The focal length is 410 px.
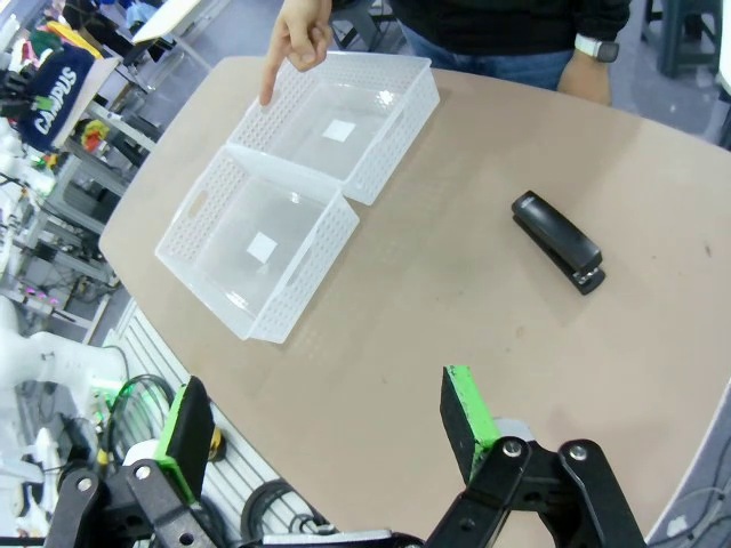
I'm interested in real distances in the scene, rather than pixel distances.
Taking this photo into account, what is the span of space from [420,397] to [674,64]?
1728mm

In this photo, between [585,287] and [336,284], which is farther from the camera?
[336,284]

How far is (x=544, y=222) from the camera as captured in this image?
0.374 metres

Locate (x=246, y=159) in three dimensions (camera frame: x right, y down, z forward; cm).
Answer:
(-18.5, -19.1, 60.6)

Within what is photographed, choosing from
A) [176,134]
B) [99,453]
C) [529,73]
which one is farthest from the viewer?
[176,134]

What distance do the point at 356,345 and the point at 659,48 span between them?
1775mm

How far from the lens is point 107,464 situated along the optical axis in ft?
2.472

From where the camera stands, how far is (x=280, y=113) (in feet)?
2.186

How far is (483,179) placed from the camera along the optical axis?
476mm

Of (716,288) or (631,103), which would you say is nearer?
(716,288)

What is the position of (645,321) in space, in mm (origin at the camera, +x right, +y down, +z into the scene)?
(272, 38, 339)

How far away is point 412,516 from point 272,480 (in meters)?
0.328

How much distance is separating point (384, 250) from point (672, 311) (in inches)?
13.19

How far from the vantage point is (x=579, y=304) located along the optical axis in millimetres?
377

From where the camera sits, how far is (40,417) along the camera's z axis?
70.57 inches

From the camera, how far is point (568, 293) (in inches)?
15.19

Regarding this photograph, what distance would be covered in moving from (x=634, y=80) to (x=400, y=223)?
1.567 m

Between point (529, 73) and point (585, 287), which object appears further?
point (529, 73)

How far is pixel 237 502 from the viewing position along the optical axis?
63.9 centimetres

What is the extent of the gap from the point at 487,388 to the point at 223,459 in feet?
1.727

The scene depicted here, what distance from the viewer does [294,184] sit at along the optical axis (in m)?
0.572

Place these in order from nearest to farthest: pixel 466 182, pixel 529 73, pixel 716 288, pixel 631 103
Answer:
pixel 716 288 → pixel 466 182 → pixel 529 73 → pixel 631 103

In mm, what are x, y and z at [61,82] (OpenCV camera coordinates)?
(-494, -324, 485)
